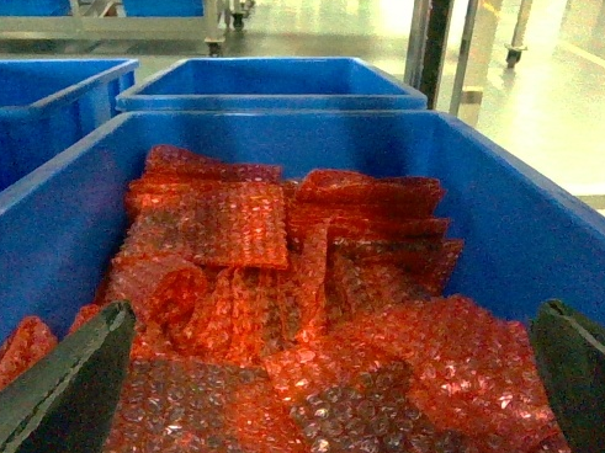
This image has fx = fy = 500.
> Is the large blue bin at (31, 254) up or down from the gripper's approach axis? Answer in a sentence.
It's down in the gripper's frame.
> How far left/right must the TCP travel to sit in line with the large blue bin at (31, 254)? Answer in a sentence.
That's 16.7 centimeters to the left.
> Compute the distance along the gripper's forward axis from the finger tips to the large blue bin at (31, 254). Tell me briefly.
Something like 16.8 centimeters.
